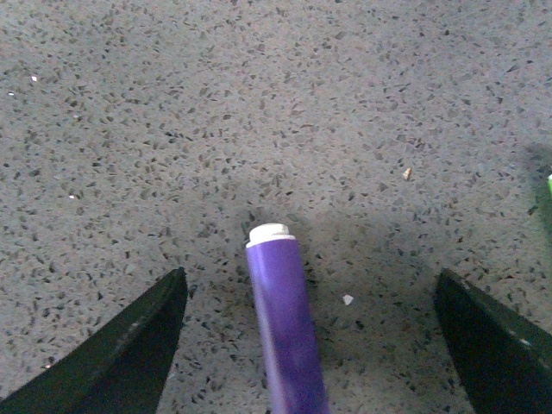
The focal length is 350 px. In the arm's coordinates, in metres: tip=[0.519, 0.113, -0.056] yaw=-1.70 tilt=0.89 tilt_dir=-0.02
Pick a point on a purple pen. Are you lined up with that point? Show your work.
Purple pen: pixel (294, 373)
Going straight down, the gripper lands at: (306, 284)
Offset right in the image ≈ -0.003 m
Offset up in the image ≈ -0.024 m
Image right, in the arm's axes = (cos(yaw), sin(yaw)) = (cos(-1.70), sin(-1.70)) = (-0.129, -0.992)
Image up, in the arm's axes = (-sin(yaw), cos(yaw)) = (0.992, -0.129)
Move = offset right × image right + offset up × image up = -0.003 × (-0.129, -0.992) + (-0.024) × (0.992, -0.129) = (-0.023, 0.006) m
Target = tip + move = (0.519, 0.113) + (-0.023, 0.006) = (0.496, 0.119) m
Distance to move = √((-0.023)² + 0.006²) = 0.024 m
Lined up (within 0.02 m)? 0.024 ≥ 0.02, so no
